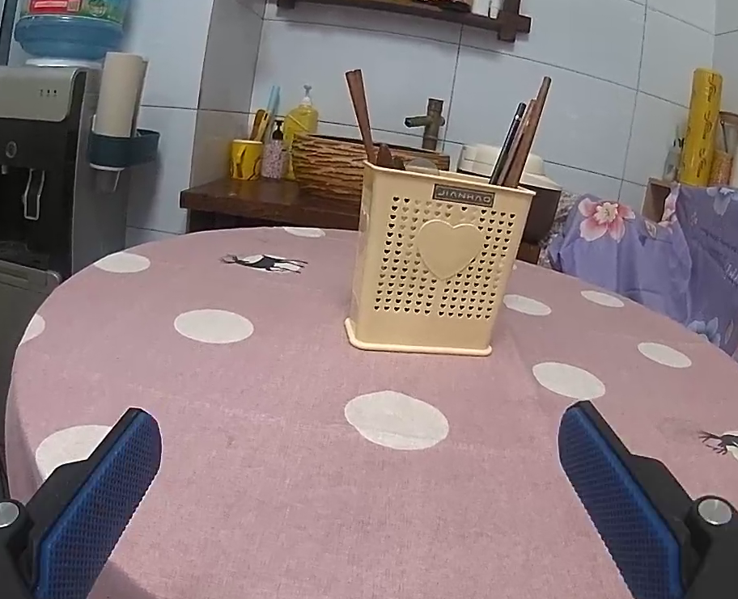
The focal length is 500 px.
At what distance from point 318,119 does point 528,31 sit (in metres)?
0.685

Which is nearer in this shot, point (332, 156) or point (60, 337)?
point (60, 337)

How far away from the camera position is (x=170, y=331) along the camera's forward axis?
393mm

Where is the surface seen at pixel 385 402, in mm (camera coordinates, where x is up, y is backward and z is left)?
(-74, -349, -12)

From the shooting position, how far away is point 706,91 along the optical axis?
3.561 feet

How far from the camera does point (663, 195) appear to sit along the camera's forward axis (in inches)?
52.07

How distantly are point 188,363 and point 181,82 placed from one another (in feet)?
2.904

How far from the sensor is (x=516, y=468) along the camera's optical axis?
29.2 cm

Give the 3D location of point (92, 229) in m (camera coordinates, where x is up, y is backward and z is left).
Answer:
(0.145, -0.948, 0.597)

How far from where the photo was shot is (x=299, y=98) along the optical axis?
137.1 centimetres

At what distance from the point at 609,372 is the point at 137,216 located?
1.069 meters

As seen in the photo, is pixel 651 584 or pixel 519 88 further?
pixel 519 88

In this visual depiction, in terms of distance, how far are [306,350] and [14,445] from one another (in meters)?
0.241

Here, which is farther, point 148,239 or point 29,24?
point 148,239

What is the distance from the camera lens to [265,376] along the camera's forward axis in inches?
14.10

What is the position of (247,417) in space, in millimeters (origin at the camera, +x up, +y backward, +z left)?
(-76, -304, 77)

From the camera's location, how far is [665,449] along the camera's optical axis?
1.055 ft

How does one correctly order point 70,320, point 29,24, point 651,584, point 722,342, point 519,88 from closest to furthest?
1. point 651,584
2. point 70,320
3. point 29,24
4. point 722,342
5. point 519,88

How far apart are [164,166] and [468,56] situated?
0.907 meters

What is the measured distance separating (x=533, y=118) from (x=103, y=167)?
795 millimetres

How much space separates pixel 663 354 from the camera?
0.510 meters

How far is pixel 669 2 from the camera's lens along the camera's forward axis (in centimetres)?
118.8

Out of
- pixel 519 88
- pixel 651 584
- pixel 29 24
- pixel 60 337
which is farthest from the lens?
pixel 519 88
